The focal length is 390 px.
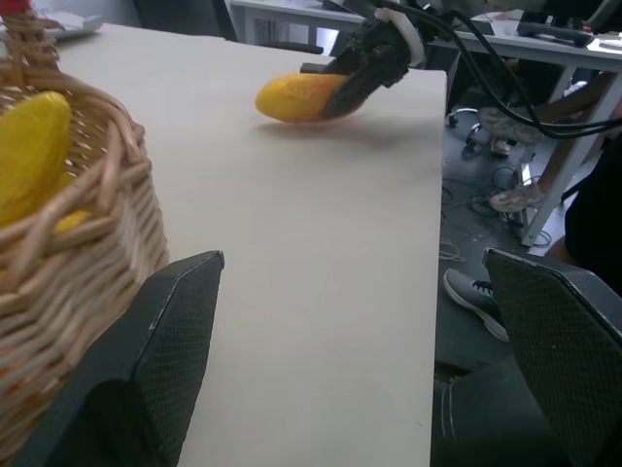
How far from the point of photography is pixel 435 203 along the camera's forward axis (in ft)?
1.04

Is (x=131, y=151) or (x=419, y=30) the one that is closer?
(x=131, y=151)

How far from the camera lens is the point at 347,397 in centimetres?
17.9

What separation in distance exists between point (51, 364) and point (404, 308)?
0.17m

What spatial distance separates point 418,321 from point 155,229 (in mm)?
149

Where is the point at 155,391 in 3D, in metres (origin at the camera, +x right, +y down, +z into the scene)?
(-0.025, 0.025, 0.061)

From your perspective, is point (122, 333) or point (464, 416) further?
point (464, 416)

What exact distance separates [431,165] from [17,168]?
0.32 meters

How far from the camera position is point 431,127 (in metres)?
0.44

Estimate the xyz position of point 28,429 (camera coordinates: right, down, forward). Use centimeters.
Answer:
(-8.4, 5.8, 11.5)

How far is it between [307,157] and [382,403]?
23.6 cm

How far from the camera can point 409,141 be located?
1.323ft

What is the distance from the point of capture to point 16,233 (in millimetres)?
92

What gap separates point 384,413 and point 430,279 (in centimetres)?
9.9

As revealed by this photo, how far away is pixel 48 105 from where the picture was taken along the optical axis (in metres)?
0.14

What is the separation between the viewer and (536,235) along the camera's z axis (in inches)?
51.94

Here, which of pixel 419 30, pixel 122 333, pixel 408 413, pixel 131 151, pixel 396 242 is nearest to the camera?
pixel 122 333

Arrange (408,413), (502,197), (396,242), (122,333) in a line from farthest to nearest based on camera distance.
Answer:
(502,197), (396,242), (408,413), (122,333)

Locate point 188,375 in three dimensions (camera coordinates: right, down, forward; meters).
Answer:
(-0.024, 0.027, 0.075)

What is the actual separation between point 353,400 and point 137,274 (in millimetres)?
111

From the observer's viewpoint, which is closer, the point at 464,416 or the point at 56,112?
the point at 56,112

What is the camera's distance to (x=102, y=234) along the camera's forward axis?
0.11 meters

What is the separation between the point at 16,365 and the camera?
0.10 metres
